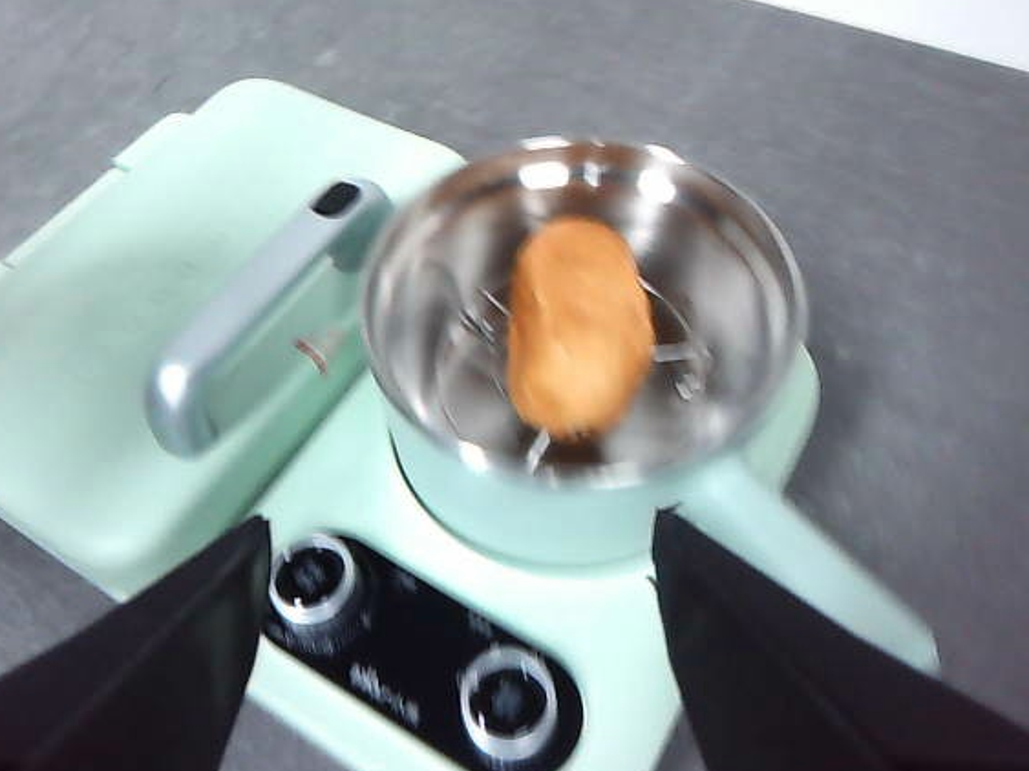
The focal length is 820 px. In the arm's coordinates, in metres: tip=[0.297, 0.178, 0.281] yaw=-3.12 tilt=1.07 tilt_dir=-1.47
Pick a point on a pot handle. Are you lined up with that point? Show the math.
Pot handle: pixel (742, 514)
Where the gripper would land if lowered straight down: below the picture
Error right in the picture ≈ 0.075 m
Error up in the picture ≈ 0.073 m
Picture right, in the arm's axes = (cos(yaw), sin(yaw)) = (cos(-3.12), sin(-3.12)) = (-1.000, -0.022)
Picture up, in the arm's axes = (-sin(yaw), cos(yaw)) = (0.022, -1.000)
Move = error right × picture right + error up × picture up = 0.075 × (-1.000, -0.022) + 0.073 × (0.022, -1.000) = (-0.073, -0.075) m
Goal = tip + move = (0.297, 0.178) + (-0.073, -0.075) = (0.224, 0.103) m
Distance to move = √((-0.073)² + (-0.075)²) = 0.105 m
Lined up (within 0.02 m)? 0.105 ≥ 0.02, so no
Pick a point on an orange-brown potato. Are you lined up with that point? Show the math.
Orange-brown potato: pixel (580, 309)
Where the gripper would land if lowered straight down: below the picture
Error right in the picture ≈ 0.029 m
Error up in the picture ≈ 0.142 m
Picture right, in the arm's axes = (cos(yaw), sin(yaw)) = (cos(-3.12), sin(-3.12)) = (-1.000, -0.022)
Picture up, in the arm's axes = (-sin(yaw), cos(yaw)) = (0.022, -1.000)
Move = error right × picture right + error up × picture up = 0.029 × (-1.000, -0.022) + 0.142 × (0.022, -1.000) = (-0.026, -0.143) m
Goal = tip + move = (0.297, 0.178) + (-0.026, -0.143) = (0.271, 0.035) m
Distance to move = √((-0.026)² + (-0.143)²) = 0.145 m
Lined up (within 0.02 m)? 0.145 ≥ 0.02, so no
